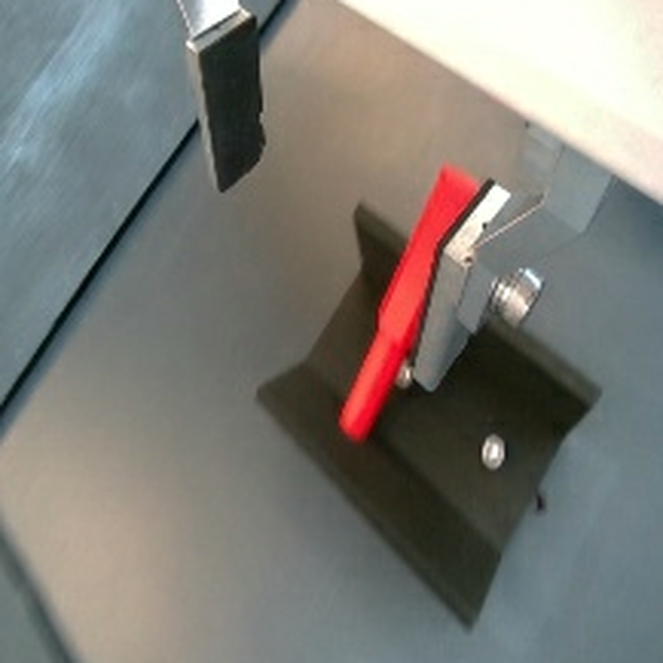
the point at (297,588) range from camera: 234 millimetres.
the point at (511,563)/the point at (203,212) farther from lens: The point at (203,212).
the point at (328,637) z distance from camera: 226 millimetres.
